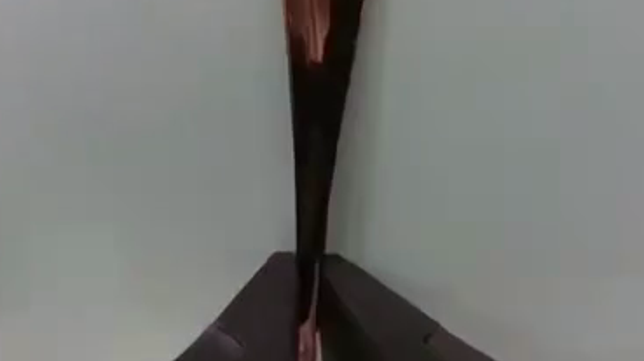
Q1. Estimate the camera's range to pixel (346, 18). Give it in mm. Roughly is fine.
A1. approximately 86mm

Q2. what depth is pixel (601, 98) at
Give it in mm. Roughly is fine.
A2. approximately 88mm

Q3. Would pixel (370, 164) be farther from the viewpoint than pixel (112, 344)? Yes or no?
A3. no

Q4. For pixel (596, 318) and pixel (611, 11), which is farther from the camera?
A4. pixel (596, 318)

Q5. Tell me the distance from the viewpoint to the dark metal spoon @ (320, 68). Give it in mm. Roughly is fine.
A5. approximately 90mm

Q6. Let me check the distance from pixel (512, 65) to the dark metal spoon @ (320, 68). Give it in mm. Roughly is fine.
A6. approximately 29mm

